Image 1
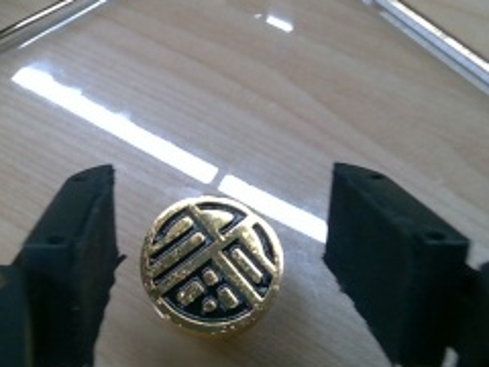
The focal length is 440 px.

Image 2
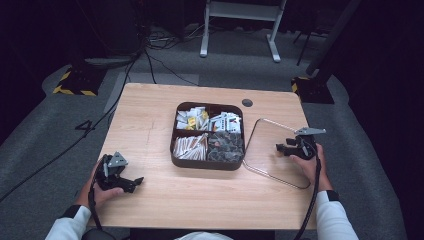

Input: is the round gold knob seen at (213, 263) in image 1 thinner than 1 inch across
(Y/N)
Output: N
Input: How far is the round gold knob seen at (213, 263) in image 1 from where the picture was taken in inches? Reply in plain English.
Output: About 4.5 inches.
